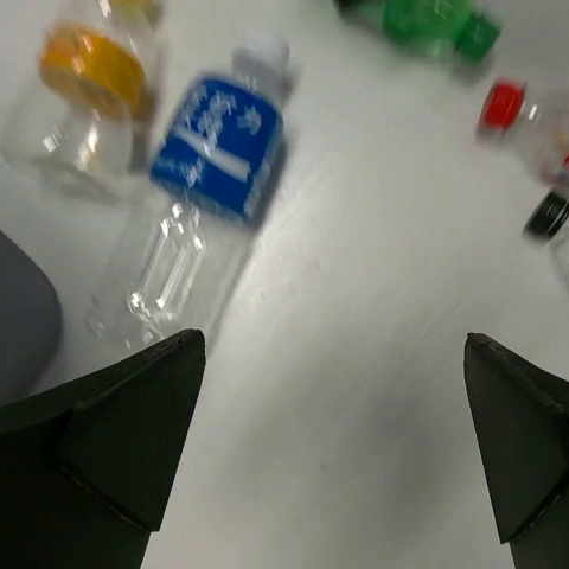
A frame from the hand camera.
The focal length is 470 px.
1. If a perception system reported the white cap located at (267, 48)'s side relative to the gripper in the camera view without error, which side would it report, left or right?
Left.
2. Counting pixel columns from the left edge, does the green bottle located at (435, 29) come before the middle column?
No.
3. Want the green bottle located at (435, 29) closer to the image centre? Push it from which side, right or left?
Right.
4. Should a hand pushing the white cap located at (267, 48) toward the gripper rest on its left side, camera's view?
Yes.
